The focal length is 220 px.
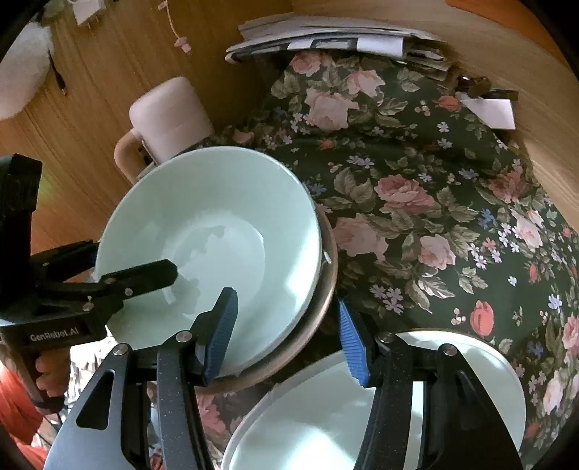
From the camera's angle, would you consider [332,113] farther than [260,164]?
Yes

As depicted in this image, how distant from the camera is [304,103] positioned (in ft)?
0.72

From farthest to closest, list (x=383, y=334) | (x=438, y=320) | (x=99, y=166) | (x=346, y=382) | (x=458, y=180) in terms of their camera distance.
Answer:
(x=99, y=166)
(x=458, y=180)
(x=438, y=320)
(x=346, y=382)
(x=383, y=334)

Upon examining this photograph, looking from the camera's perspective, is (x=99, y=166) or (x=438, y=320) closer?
(x=438, y=320)

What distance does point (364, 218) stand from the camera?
0.19 meters

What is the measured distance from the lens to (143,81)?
18.6cm

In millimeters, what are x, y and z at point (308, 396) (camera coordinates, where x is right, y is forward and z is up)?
(13, 100, -85)

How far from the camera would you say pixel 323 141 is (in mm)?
255

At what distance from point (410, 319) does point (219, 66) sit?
36.3 cm

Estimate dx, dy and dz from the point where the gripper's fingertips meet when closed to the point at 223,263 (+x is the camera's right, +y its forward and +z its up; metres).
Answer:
(-0.045, 0.032, 0.019)

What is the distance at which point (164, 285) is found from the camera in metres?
0.13

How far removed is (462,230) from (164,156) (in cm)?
31.4

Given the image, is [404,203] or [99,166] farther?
[99,166]

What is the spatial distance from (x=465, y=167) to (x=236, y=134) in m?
0.28

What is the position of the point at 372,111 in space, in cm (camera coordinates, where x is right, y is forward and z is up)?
(8.8, 18.3, 12.8)

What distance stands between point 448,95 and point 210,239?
247mm

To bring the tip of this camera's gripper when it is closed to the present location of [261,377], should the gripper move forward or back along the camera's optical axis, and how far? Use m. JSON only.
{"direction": "back", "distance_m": 0.041}

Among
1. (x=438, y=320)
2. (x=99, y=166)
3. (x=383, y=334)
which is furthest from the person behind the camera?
(x=99, y=166)

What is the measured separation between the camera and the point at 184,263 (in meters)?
0.16

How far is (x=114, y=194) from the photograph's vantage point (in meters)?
0.25

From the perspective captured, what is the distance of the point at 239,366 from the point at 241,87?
0.34 metres

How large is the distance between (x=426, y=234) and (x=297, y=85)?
201mm

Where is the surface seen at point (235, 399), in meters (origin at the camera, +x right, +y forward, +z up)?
(-0.034, 0.124, -0.110)

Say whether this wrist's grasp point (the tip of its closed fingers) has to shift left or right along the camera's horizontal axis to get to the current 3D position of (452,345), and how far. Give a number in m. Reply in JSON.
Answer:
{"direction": "right", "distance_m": 0.065}

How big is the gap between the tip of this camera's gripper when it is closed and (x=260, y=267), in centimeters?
3.7

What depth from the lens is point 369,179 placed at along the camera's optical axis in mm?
211

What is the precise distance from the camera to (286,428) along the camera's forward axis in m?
0.09
